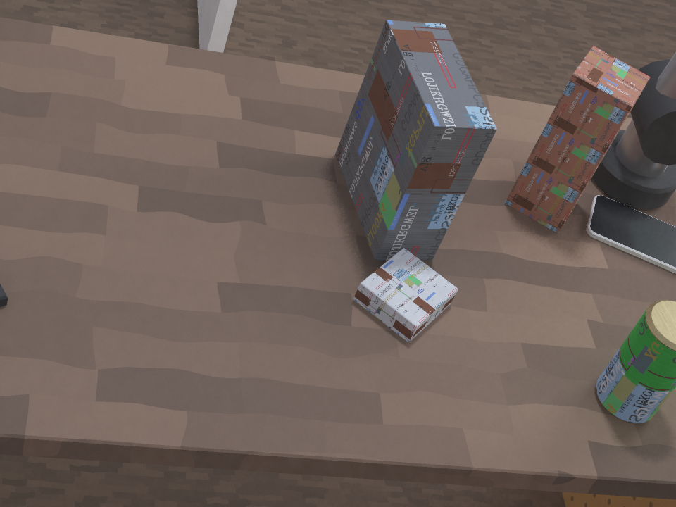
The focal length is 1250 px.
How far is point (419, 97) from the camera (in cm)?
120.8
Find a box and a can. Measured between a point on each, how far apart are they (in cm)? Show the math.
Box: at (412, 139), depth ≈ 122.2 cm
Can: at (642, 367), depth ≈ 120.0 cm
Offset across the image ≈ 31.1 cm
Depth offset = 122.2 − 120.0 = 2.2 cm
Total distance = √(offset across the image² + depth offset²) = √(31.1² + 2.2²) = 31.2 cm
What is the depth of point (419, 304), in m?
1.248
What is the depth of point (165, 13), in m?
2.754
